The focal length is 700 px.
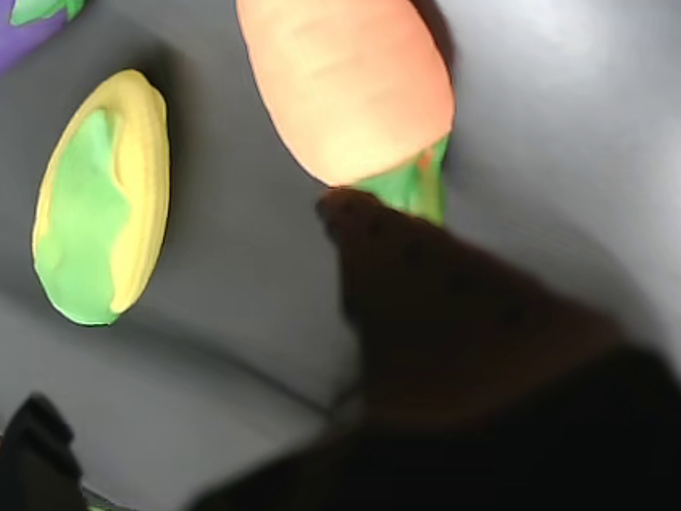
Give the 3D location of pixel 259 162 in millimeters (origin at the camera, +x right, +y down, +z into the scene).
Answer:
(-30, -35, 255)

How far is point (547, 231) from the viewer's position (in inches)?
9.59

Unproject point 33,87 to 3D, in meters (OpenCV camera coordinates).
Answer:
(-0.127, -0.071, 0.256)

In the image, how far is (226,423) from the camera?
14.86 inches

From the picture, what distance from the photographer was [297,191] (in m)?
0.260

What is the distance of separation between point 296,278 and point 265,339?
0.045 metres

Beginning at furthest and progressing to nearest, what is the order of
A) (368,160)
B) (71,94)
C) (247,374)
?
(247,374) → (71,94) → (368,160)

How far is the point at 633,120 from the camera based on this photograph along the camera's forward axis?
20.5cm

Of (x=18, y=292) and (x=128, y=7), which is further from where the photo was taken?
(x=18, y=292)

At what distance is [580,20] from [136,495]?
0.446 meters

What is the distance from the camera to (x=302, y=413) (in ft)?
1.158

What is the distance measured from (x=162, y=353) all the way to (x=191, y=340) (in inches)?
0.97

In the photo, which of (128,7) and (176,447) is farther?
(176,447)

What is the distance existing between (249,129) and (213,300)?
9.5cm

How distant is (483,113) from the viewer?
0.719ft

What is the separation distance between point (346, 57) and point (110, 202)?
101 millimetres

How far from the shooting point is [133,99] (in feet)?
0.722

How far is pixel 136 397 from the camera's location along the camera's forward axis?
0.386m

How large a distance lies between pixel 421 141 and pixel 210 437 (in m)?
0.263

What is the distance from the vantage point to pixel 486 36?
20.1 centimetres

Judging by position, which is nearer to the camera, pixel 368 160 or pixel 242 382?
pixel 368 160

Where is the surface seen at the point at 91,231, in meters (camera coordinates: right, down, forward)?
(-0.091, -0.010, 0.241)

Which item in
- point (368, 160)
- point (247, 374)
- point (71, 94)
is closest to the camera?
point (368, 160)
